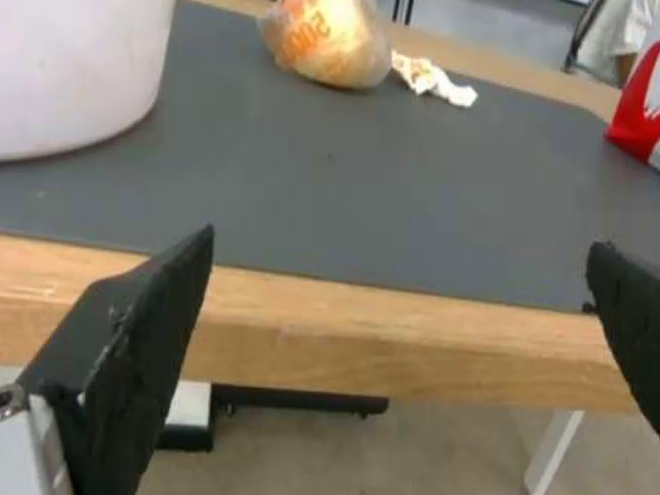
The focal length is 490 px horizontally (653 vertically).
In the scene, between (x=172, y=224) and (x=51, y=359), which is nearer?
(x=51, y=359)

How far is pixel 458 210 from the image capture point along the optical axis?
0.890 ft

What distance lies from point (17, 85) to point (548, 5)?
10.860ft

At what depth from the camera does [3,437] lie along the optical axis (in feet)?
0.229

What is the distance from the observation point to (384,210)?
0.250 m

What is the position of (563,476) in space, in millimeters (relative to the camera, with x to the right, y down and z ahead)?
(649, 477, 1299)

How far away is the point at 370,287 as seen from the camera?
0.655 feet

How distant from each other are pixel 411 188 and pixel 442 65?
0.379 meters

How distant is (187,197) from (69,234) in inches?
2.01

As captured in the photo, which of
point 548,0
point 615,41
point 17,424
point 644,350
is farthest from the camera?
point 548,0

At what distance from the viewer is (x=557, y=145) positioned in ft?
1.431

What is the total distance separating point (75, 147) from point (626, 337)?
0.211 m

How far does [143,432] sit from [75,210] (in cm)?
11.5

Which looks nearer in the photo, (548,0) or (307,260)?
(307,260)

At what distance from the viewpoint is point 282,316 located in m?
0.173

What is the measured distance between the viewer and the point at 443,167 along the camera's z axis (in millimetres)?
318

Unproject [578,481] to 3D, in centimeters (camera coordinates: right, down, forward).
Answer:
(69.2, 48.8, 129.7)

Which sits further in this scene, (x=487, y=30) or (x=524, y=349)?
(x=487, y=30)

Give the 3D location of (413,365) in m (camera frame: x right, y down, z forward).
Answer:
(0.032, 0.034, 0.185)

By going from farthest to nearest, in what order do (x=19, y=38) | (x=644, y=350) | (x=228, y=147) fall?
(x=228, y=147) > (x=19, y=38) > (x=644, y=350)

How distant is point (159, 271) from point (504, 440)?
1422mm

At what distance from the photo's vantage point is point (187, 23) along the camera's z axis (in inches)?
16.91

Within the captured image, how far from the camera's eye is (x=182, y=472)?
3.573 feet
